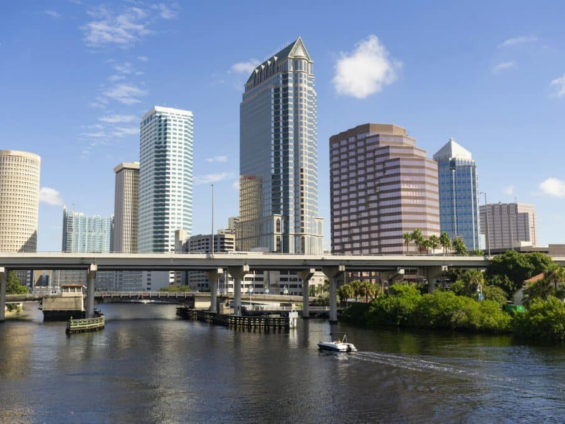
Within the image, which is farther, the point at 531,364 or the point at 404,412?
the point at 531,364

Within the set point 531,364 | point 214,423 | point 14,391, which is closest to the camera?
point 214,423

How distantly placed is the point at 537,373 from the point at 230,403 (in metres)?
33.9

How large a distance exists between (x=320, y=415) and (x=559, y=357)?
136 ft

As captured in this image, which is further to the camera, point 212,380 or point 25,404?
point 212,380

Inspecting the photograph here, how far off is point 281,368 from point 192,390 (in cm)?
1546

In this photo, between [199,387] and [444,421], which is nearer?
[444,421]

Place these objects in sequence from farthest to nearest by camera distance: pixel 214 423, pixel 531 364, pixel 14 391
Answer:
pixel 531 364, pixel 14 391, pixel 214 423

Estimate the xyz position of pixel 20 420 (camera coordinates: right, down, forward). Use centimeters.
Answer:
(-2029, 1617, 4380)

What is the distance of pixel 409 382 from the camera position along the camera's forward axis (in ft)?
193

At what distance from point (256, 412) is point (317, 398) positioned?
756 cm

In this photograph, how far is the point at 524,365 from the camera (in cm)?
6680

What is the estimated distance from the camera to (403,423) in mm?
43923

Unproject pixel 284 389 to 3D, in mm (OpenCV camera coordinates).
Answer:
(177, 17425, 55851)

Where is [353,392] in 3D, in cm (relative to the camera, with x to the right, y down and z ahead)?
(682, 1724, 5442)

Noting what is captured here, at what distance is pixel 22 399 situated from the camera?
1999 inches

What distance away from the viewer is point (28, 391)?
177 ft

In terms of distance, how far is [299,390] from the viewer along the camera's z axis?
182 feet

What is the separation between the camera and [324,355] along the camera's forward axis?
7997 centimetres

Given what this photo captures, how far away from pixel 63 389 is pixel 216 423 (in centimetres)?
2001

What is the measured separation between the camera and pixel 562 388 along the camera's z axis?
54.9 meters

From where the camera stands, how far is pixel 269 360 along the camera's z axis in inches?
2927

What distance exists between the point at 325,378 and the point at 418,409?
15184mm
